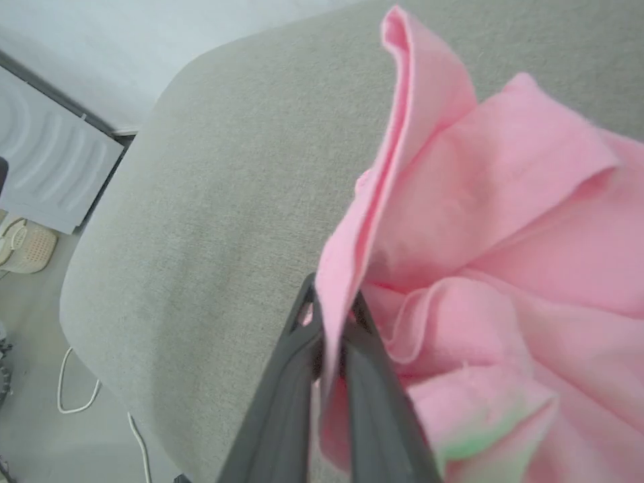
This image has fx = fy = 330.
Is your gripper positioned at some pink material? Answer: Yes, the gripper's fingers are at a fold of the pink material.
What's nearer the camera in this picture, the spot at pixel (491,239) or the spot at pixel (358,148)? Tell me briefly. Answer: The spot at pixel (491,239) is in front.
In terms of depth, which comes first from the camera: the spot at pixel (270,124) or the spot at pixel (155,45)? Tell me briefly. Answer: The spot at pixel (270,124) is closer.
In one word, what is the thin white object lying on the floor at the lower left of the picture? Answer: Cable
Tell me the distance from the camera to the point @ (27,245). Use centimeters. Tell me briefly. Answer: The depth is 136.7 centimeters.
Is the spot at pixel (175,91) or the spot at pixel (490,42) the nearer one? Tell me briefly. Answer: Closer: the spot at pixel (490,42)
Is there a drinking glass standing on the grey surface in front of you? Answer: No, there is no drinking glass on the grey surface.
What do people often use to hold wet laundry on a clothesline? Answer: Clothes pegs
